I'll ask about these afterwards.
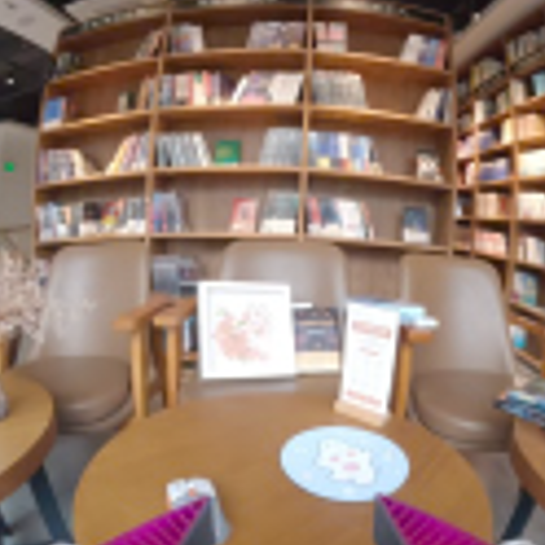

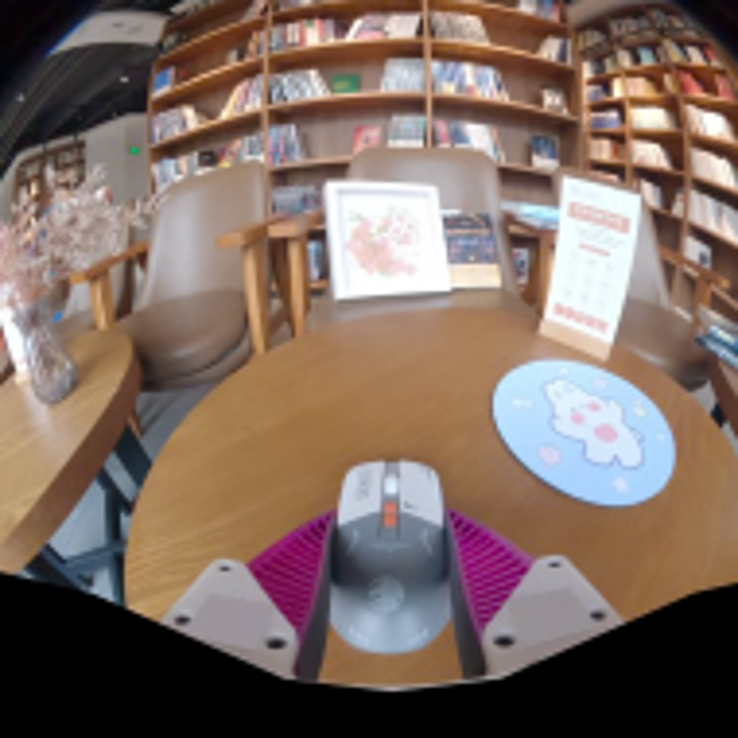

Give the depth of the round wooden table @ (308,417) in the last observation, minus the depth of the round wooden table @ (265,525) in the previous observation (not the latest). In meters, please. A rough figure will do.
-0.1 metres.
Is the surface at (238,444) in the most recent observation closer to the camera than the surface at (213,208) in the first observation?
Yes.
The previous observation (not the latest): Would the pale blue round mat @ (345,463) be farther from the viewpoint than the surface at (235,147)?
No.
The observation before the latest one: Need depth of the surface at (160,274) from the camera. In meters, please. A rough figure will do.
2.2 metres.
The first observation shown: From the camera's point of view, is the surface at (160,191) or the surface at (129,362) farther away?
The surface at (160,191).
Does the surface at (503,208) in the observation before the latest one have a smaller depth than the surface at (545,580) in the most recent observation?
No.
